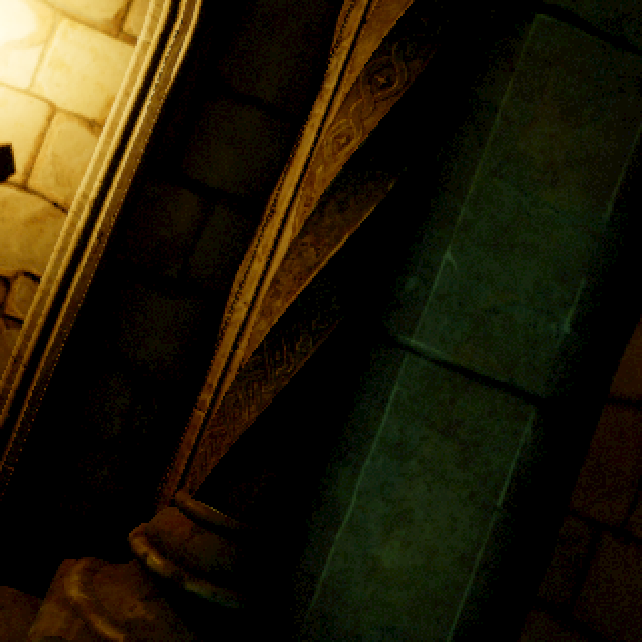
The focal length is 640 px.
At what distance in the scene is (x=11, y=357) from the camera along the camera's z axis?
279 cm

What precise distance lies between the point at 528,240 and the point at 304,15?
4.82 ft

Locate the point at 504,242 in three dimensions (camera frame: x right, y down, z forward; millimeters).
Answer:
(663, -291, 2597)

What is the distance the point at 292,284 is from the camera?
262 cm

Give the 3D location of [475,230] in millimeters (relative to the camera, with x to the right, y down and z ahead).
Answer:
(557, -336, 2572)

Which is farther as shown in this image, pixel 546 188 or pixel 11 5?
pixel 11 5

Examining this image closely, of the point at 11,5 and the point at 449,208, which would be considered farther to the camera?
the point at 11,5

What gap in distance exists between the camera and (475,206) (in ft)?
8.44

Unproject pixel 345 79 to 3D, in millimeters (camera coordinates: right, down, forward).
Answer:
(85, -1082, 2984)

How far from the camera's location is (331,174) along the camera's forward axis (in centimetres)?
268

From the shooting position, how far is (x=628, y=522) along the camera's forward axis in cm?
217

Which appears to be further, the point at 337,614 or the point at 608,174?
the point at 608,174

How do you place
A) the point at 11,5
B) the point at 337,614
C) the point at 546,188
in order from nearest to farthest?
the point at 337,614 → the point at 546,188 → the point at 11,5

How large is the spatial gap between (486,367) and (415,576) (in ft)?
2.70

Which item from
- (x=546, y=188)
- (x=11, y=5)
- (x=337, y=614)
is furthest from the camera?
(x=11, y=5)

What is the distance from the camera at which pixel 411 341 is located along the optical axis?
2497 mm

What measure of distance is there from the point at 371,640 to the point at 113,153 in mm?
2261

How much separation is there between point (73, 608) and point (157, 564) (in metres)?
0.34

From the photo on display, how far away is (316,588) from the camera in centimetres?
238

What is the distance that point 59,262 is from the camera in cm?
285

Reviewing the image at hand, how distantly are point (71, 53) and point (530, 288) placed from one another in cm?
233

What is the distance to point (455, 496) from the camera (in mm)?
2522

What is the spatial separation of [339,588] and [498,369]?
1011 millimetres
